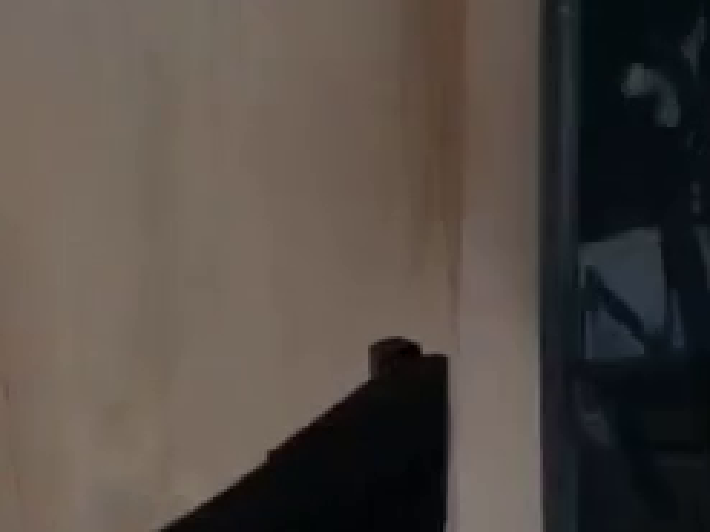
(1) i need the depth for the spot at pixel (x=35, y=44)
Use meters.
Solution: 0.221
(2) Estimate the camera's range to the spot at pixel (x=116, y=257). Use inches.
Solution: 9.1
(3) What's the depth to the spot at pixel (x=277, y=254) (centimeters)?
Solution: 22.9
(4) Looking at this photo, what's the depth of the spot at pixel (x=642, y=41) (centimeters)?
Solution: 20.4
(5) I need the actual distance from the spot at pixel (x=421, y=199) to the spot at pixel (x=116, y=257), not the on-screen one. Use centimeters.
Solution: 7.3
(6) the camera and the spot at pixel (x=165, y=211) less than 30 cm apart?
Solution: Yes.
